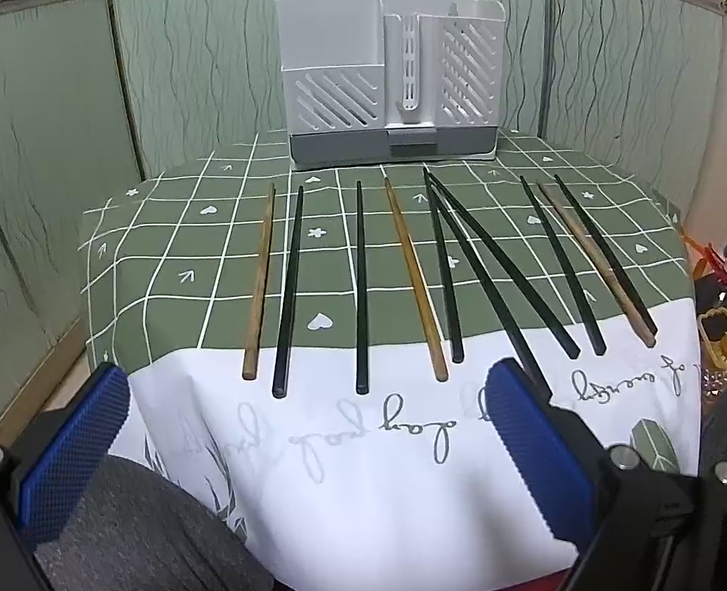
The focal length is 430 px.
Question: How far is the green checked cloth at pixel (180, 261) from where the picture was taken (centimeters)? Number only.
Answer: 31.0

Question: checking depth order, pixel (330, 421) or pixel (606, 189) nearer the camera?
Answer: pixel (330, 421)

Question: is pixel (286, 376) nearer to camera compared to pixel (544, 31)
Yes or no?
Answer: Yes

Question: What depth does the camera see pixel (575, 375) at (centimeters)? Number only.
Answer: 23.4

Question: What's the spatial distance between the green checked cloth at pixel (180, 261) and pixel (544, 31) (centimeters)? Number only.
Answer: 73.8

Question: which is nearer, pixel (521, 429) or pixel (321, 579)
Answer: pixel (521, 429)

